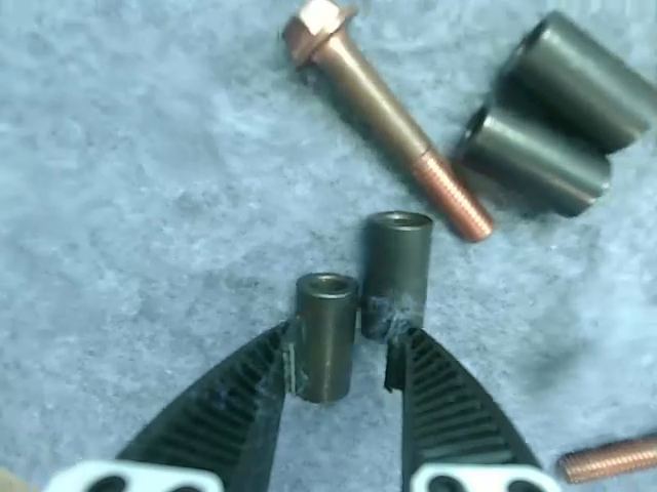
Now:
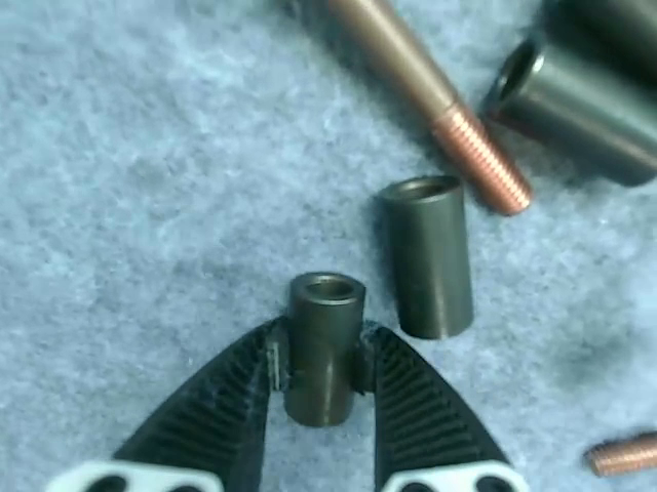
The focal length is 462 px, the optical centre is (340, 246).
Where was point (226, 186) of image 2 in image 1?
[250, 216]
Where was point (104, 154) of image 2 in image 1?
[156, 190]
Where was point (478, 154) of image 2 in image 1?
[447, 191]
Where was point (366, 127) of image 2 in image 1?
[362, 169]
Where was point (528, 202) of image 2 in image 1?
[489, 231]
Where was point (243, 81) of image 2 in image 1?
[268, 134]
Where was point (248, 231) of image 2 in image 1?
[266, 252]
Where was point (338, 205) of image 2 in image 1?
[338, 232]
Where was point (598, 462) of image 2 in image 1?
[569, 470]
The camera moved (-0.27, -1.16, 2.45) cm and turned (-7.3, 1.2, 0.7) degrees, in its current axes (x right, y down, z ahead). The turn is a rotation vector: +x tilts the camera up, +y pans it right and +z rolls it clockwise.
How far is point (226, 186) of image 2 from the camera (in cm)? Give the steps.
Match in image 1: (250, 216)
Lens distortion: small
Without the rotation = (250, 216) rotated by (7.3, -1.2, -0.7) degrees = (238, 157)
Disparity in y = 157 − 186 = -29 px
Pixels from centre = 157 − 246 = -89 px
Depth = (focal length × move down − pixels from centre × move ahead) ÷ disparity = (462 × (-1.16) − (-89) × 2.45) ÷ (-29) = (-535.92 − (-218.05)) ÷ (-29) = -317.87 ÷ (-29) = 11.0 cm
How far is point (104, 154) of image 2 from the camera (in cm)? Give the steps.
Match in image 1: (156, 190)
Lens distortion: small
Without the rotation = (156, 190) rotated by (7.3, -1.2, -0.7) degrees = (139, 131)
Disparity in x = 139 − 104 = 35 px
Pixels from centre = 139 − 340 = -201 px
Depth = (focal length × move right − pixels from centre × move ahead) ÷ disparity = (462 × (-0.27) − (-201) × 2.45) ÷ 35 = (-124.74 − (-492.45)) ÷ 35 = 367.71 ÷ 35 = 10.5 cm
